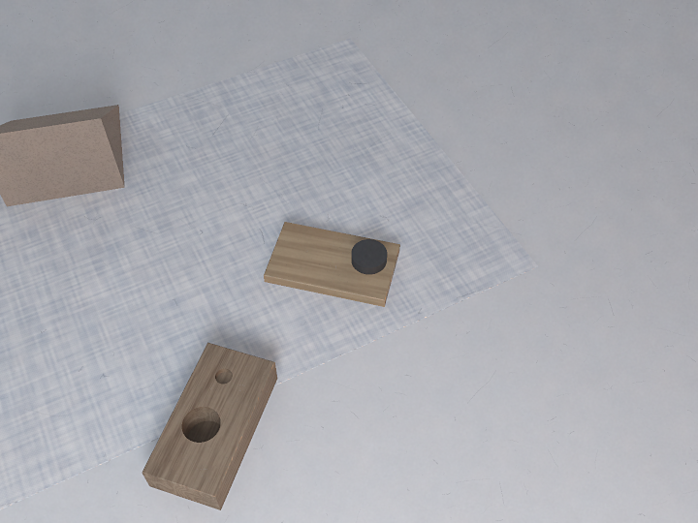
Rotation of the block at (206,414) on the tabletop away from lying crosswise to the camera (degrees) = 72 degrees
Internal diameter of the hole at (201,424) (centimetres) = 2.3 cm
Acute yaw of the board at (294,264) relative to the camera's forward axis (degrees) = 76 degrees
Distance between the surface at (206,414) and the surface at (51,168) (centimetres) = 22.6 cm
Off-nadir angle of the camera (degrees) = 37 degrees
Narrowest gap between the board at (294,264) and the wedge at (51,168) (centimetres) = 13.1 cm
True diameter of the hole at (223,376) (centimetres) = 1.1 cm
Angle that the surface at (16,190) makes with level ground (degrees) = 90 degrees
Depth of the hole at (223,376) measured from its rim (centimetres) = 0.4 cm
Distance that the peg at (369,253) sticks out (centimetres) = 0.8 cm
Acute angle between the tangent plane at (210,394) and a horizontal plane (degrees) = 0 degrees
